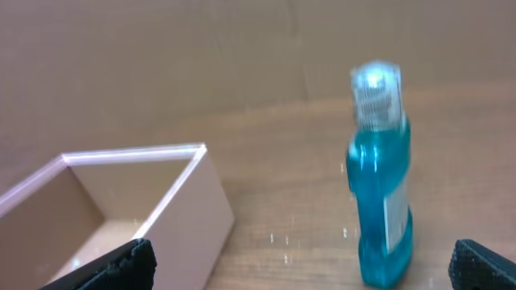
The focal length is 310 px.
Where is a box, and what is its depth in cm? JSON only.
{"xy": [103, 198], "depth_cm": 37.7}
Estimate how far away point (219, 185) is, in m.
0.323
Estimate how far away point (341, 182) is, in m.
0.382
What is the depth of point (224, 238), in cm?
32.6
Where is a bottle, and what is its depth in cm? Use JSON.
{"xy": [379, 149], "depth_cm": 19.3}
